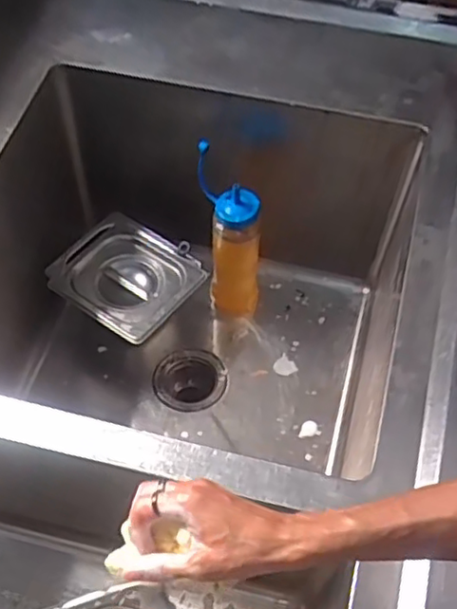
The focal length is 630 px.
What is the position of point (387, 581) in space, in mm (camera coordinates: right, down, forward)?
(134, 234, 494)

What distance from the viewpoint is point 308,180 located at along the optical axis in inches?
38.07

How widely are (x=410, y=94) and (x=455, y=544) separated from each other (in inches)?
25.69

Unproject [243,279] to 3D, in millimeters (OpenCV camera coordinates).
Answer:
(22, -27, 1006)

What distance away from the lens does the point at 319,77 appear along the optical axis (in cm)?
91.1

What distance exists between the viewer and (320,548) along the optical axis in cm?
39.0

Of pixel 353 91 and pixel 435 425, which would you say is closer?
pixel 435 425

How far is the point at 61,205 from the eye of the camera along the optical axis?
1070mm

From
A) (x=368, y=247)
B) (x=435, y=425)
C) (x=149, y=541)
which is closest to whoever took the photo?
(x=149, y=541)

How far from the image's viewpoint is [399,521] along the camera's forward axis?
15.45 inches

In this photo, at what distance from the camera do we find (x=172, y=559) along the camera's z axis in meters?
0.400

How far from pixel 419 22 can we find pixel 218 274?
1.382 feet

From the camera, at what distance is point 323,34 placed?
96.7 centimetres

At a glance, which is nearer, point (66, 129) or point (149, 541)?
point (149, 541)

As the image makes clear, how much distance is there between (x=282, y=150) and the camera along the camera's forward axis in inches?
37.15

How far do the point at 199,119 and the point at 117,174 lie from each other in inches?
6.90

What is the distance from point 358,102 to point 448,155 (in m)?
0.134

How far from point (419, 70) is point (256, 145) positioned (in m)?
0.227

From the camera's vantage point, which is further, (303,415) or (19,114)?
(303,415)

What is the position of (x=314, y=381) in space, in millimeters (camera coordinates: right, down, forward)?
(131, 127, 972)

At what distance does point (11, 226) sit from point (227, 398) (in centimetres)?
41.1

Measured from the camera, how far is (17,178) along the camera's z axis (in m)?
0.981

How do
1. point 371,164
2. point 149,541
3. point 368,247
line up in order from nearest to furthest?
point 149,541
point 371,164
point 368,247
